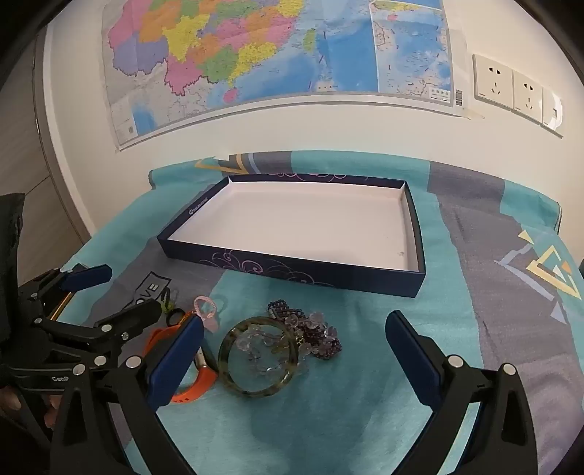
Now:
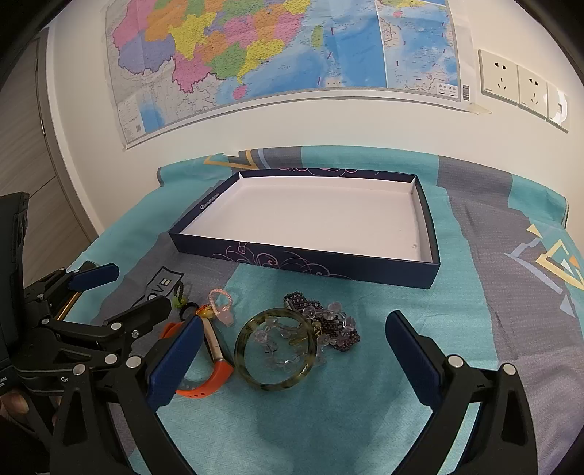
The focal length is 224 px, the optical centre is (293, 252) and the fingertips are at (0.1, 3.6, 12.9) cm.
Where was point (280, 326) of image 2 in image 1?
[263, 334]
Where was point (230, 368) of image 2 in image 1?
[213, 374]
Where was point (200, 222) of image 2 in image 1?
[188, 228]
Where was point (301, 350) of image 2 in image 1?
[283, 358]
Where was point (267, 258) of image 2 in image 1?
[252, 265]
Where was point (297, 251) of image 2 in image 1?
[281, 259]
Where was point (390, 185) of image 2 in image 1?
[379, 191]
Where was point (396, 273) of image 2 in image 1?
[380, 282]
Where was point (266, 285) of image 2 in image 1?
[250, 293]
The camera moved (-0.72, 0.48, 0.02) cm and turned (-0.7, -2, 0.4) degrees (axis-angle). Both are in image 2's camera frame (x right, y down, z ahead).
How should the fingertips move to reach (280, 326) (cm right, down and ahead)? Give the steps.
Match in image 1: (263, 334)
Lens distortion: small
With the camera's turn undone = (263, 334) rotated by (0.7, 2, -0.4) degrees = (272, 331)
Disparity in x = 272 - 280 = -8 px, too small to triangulate
Depth by eye: about 16.1 cm
Right of the camera: about -1.0 cm
Down from the camera: about 5.5 cm
Offset = (right, down, depth) - fingertips = (-1.0, 5.5, 16.1) - (0.1, 3.6, 12.9) = (-1.1, 1.9, 3.2) cm
Between the fingers? no
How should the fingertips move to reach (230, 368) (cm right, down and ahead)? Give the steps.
Match in image 1: (213, 374)
Lens distortion: too large to triangulate
Depth by eye: about 13.7 cm
Right of the camera: about -4.4 cm
Down from the camera: about 8.1 cm
Offset = (right, down, depth) - fingertips = (-4.4, 8.1, 13.7) - (0.1, 3.6, 12.9) = (-4.5, 4.5, 0.8) cm
Between the fingers? no
